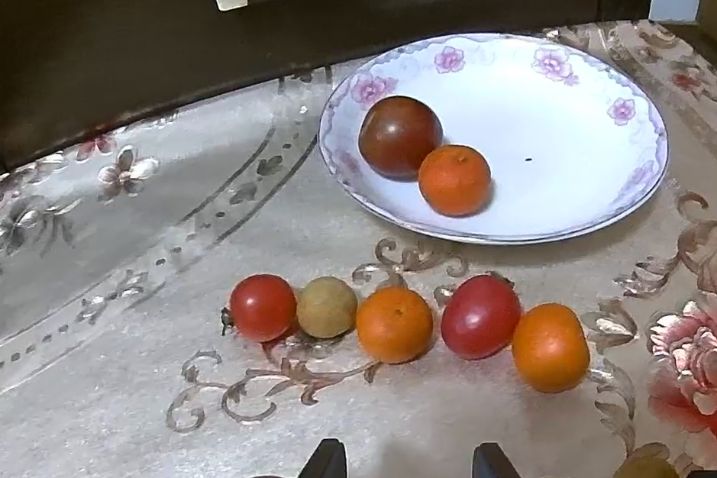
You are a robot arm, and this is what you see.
Edge to edge, how wide is the dark tomato at (x=479, y=318)?
[1] 1.3 in [2] 2.2 in [3] 0.8 in [4] 3.8 in

[1] 1.3 in

will need to grip the small orange at (x=395, y=321), how wide is it
[1] 0.2 in [2] 0.6 in [3] 0.3 in [4] 1.2 in

[4] 1.2 in

What's the distance to the small orange at (x=395, y=321) from the camera position?
[1] 4.6 in [2] 1.3 in [3] 2.5 in [4] 8.6 in

[4] 8.6 in

Which is the far one, the white flowered plate or the dark tomato at (x=479, y=318)?
[1] the white flowered plate [2] the dark tomato

[1] the white flowered plate

